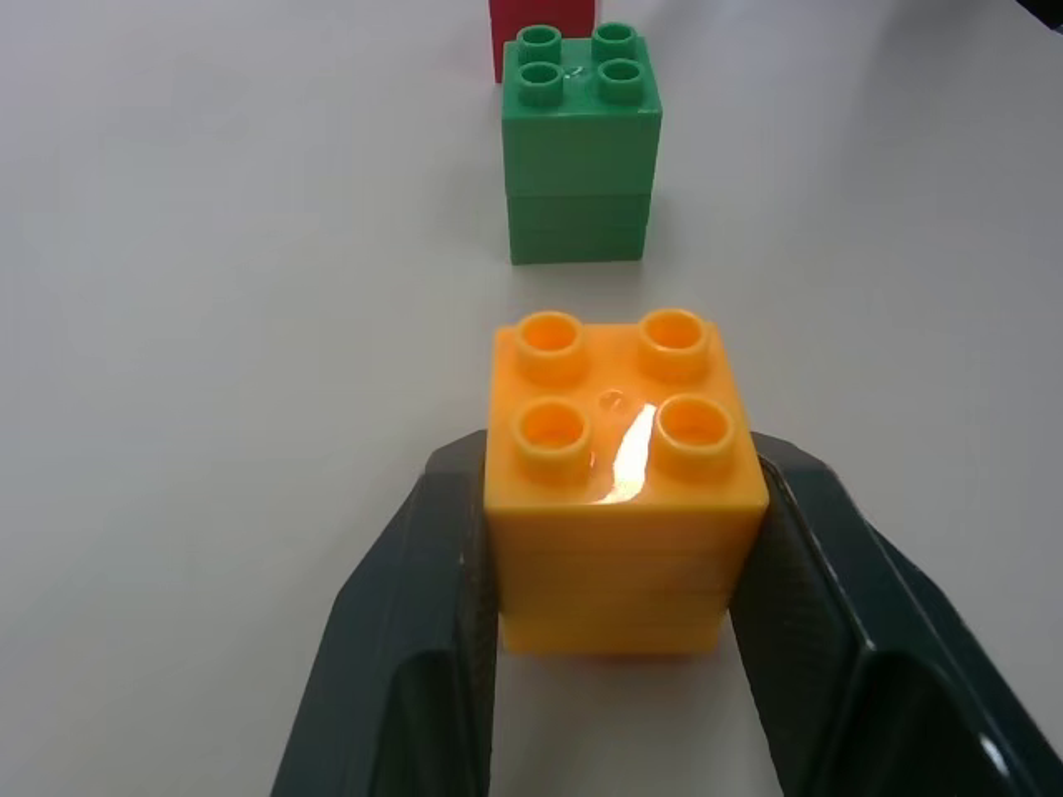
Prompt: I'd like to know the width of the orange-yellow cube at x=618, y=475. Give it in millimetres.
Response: Approximately 31 mm.

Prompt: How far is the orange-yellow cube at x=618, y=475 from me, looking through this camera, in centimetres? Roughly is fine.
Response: The depth is 7 cm.

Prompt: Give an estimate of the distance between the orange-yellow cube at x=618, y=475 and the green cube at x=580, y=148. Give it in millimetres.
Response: Estimated: 87 mm.

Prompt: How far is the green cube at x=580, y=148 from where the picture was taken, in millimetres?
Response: That's 135 mm.

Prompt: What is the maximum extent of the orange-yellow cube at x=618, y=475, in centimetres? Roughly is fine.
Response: Around 4 cm long.

